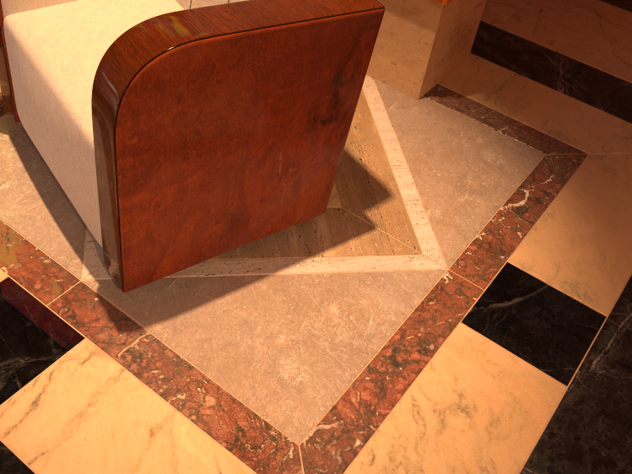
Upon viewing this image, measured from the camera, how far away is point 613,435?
58.9 inches

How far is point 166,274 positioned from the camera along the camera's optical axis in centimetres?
156

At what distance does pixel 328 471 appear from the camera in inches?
53.5

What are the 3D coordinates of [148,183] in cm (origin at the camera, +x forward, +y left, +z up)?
(135, 31, 10)

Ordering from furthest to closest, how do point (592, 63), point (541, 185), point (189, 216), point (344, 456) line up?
point (592, 63) > point (541, 185) > point (189, 216) > point (344, 456)

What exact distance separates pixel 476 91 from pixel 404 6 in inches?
15.1

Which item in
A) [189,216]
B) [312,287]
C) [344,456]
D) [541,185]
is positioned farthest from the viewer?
[541,185]

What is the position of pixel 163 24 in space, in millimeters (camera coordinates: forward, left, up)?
(1224, 256, 357)

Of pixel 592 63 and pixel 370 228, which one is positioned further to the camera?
pixel 592 63

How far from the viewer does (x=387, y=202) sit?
1.88 m

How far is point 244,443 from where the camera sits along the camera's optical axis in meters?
1.37

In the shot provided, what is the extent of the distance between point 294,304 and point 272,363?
16 centimetres

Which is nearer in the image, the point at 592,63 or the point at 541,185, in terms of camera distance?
the point at 541,185

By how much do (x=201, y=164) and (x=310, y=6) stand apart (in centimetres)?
36

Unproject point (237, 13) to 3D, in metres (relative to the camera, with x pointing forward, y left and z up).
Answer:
(1.29, 0.14, 0.39)

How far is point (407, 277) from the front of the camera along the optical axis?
1713 mm

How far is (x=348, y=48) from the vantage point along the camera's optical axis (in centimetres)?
143

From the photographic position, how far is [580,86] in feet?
7.85

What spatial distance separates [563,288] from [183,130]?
3.16ft

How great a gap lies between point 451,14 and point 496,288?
825mm

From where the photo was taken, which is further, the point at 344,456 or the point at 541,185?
the point at 541,185

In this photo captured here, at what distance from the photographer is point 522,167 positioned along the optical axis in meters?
2.06

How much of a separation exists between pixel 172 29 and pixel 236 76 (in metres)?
0.15
